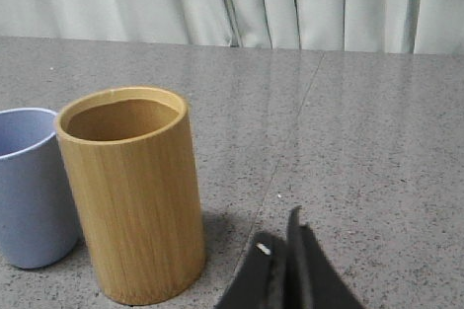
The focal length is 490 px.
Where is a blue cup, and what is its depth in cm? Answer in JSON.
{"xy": [16, 191], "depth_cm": 32.8}
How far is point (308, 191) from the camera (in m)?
0.448
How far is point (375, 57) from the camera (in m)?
0.750
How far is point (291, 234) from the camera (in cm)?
11.3
